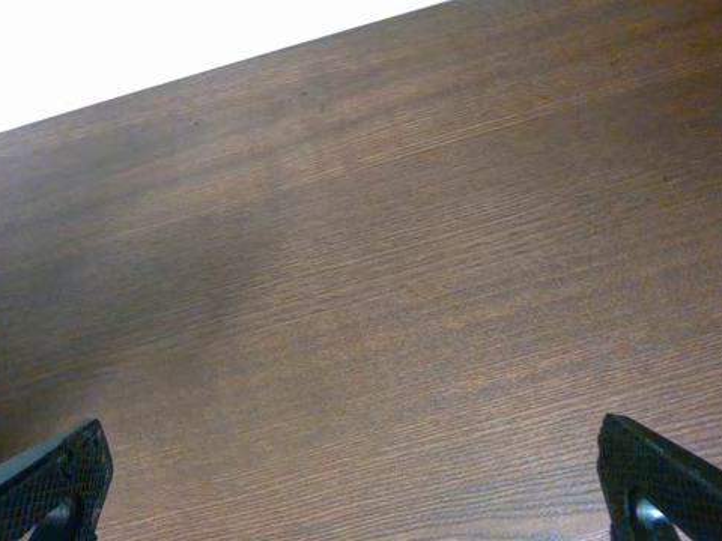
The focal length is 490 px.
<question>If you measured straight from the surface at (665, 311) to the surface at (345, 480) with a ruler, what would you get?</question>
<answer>229 millimeters</answer>
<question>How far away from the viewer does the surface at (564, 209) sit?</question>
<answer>351 millimeters</answer>
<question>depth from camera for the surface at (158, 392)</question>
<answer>325 millimeters</answer>
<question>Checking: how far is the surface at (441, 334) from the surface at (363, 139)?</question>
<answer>169 millimeters</answer>
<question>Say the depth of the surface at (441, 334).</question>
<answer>324 millimeters</answer>
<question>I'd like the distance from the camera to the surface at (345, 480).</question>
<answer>295 millimeters</answer>
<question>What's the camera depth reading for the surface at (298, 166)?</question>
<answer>386 millimeters</answer>
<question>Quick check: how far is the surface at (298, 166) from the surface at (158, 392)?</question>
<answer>197 millimeters</answer>
